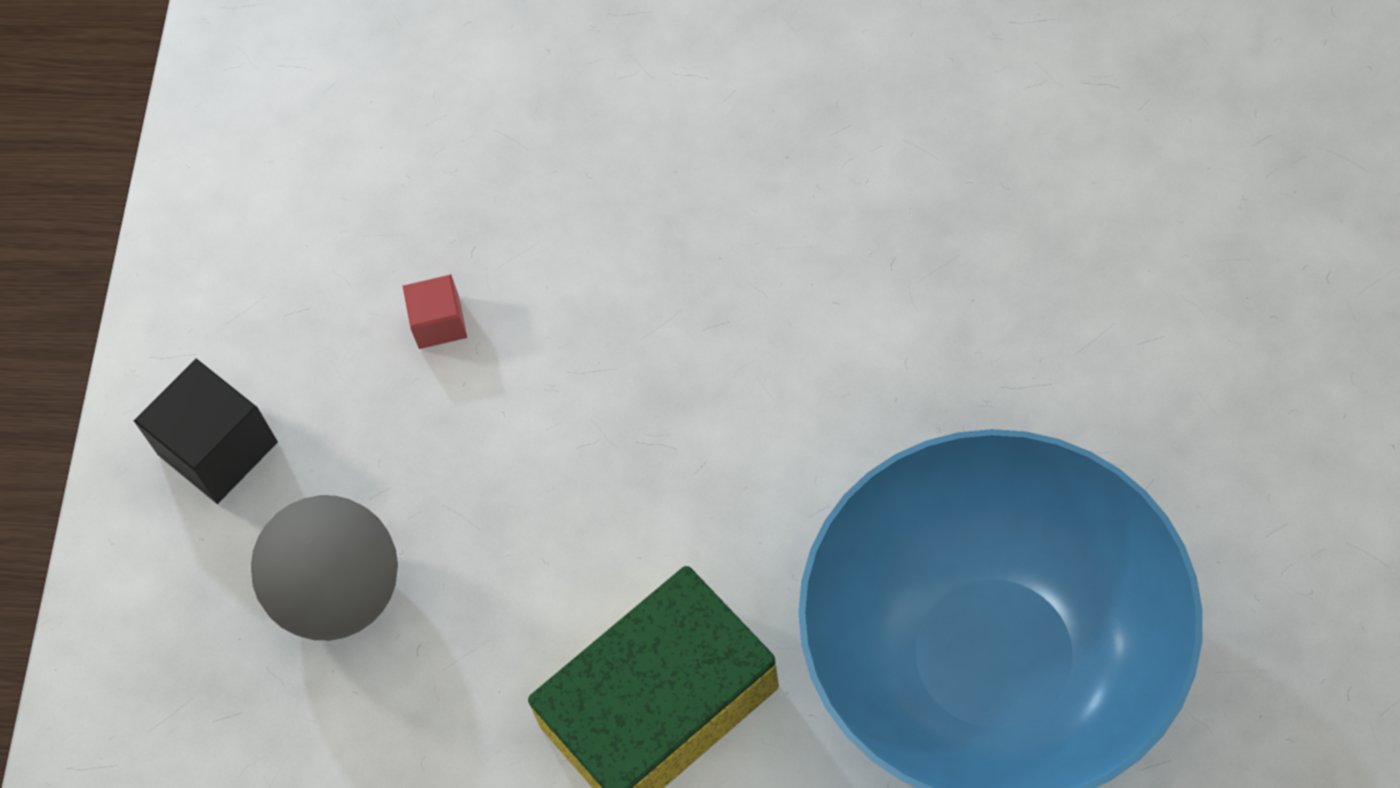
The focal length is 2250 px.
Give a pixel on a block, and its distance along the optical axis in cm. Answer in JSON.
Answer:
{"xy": [434, 311], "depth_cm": 109.9}

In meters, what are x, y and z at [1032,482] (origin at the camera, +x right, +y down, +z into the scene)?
(0.152, 0.040, 1.027)

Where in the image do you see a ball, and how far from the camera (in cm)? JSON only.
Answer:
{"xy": [324, 567], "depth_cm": 100.2}

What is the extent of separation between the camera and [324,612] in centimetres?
100.8

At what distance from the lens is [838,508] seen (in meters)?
1.00

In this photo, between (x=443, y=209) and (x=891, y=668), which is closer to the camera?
(x=891, y=668)

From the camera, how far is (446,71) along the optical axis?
119.0 cm

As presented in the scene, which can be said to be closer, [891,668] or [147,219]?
[891,668]

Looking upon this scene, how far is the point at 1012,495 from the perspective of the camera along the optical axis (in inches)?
40.68

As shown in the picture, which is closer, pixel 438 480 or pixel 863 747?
pixel 863 747

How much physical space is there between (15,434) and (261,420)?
97.8cm

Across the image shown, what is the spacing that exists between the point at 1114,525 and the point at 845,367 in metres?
0.16

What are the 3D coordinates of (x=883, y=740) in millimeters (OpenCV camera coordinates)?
(80, 152, 986)

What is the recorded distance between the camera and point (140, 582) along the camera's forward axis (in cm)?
107.6

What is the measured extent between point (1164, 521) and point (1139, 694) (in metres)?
0.08

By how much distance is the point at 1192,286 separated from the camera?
110.2cm

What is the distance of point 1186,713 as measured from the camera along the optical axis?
1.01m

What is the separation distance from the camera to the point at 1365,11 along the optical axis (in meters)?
1.16

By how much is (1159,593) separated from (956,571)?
95mm
